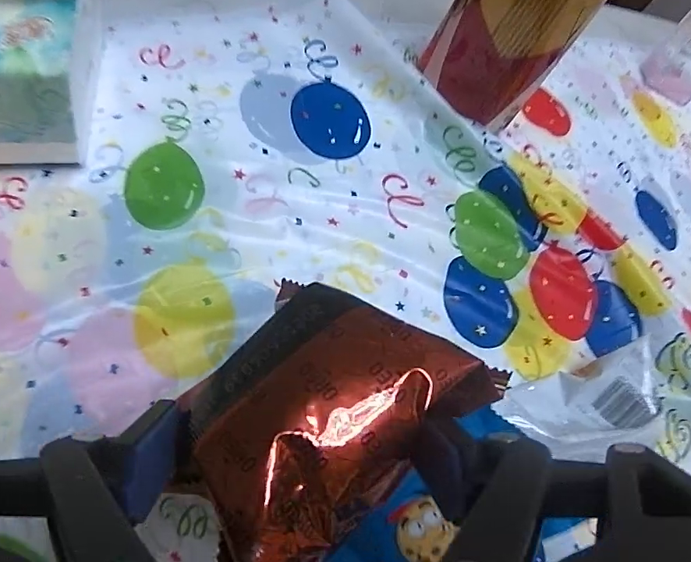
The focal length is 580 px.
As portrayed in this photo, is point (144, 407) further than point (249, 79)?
No

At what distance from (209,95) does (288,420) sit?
203mm

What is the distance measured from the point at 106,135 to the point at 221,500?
19.4 centimetres

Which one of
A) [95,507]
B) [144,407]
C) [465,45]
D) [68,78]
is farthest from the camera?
[465,45]

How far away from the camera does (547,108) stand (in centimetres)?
36.1

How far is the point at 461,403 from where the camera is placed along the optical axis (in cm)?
15.0

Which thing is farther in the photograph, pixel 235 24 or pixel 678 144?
pixel 678 144

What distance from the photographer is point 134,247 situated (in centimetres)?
23.8

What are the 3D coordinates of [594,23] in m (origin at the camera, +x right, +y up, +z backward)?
(0.222, 0.223, -0.440)

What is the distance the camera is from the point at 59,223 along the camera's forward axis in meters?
0.231

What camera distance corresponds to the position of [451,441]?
0.124 metres

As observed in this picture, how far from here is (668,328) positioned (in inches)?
11.59

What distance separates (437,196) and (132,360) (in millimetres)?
171

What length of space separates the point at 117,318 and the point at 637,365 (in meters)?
0.236

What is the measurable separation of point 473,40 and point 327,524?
9.64 inches

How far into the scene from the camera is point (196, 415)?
14.0 centimetres

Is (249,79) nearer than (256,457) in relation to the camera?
No

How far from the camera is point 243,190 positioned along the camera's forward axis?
0.869ft

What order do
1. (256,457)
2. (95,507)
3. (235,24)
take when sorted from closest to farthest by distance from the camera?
(95,507)
(256,457)
(235,24)

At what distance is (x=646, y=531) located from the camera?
66mm

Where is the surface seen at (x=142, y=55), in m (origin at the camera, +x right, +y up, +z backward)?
(-0.106, 0.120, -0.278)

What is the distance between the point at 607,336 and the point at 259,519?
239mm

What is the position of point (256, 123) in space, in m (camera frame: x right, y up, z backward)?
(-0.044, 0.079, -0.283)
